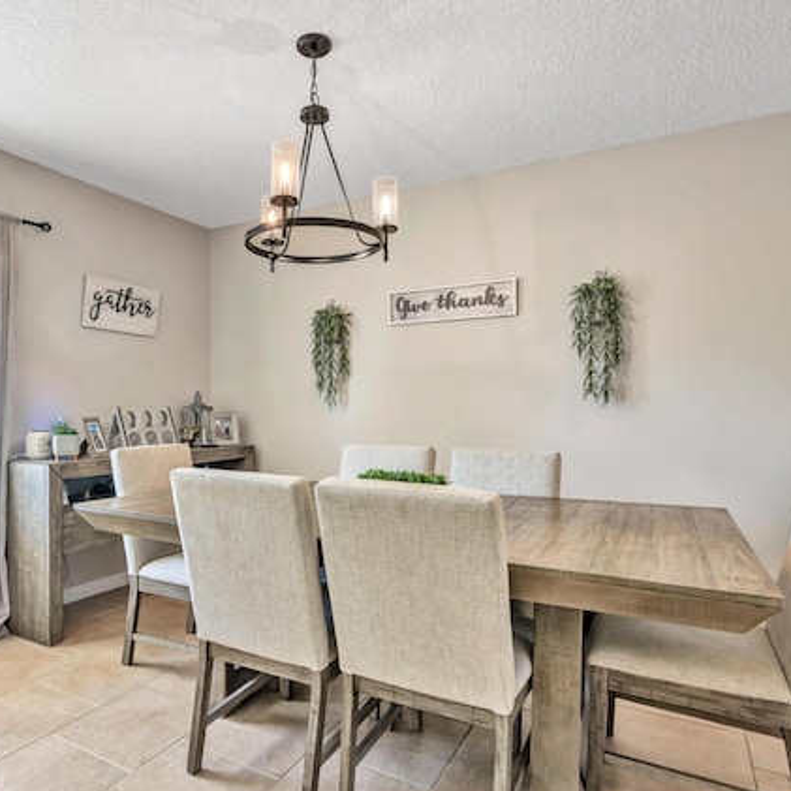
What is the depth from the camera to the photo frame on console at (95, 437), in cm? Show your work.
Edges: (91, 417), (99, 453)
True size parallel to the image plane ≈ 22.6 cm
Size in the image = √((99 - 91)² + (453 - 417)²) = 37 px
Focal length ≈ 580 px
Distance = focal length · true size / size in the image = 580 · 22.6 / 37 = 354.3 cm
